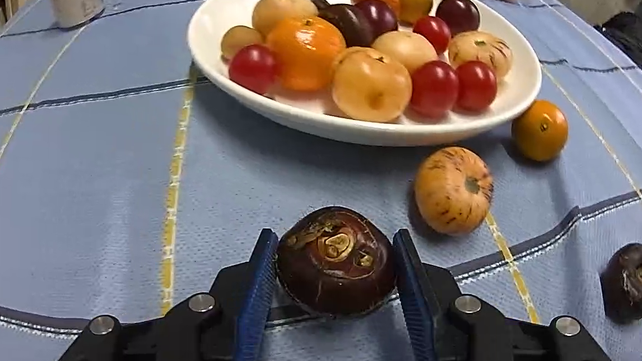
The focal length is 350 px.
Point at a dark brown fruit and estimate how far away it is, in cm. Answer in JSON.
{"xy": [333, 260], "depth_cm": 10.1}
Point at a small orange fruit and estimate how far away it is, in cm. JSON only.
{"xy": [305, 46], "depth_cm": 18.1}
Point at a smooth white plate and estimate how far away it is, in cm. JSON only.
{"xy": [229, 8], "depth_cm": 25.3}
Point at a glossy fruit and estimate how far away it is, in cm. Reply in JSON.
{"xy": [541, 129], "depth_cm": 17.5}
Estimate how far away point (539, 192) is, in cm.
17.9
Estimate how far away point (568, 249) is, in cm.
15.0
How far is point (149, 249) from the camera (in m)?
0.14
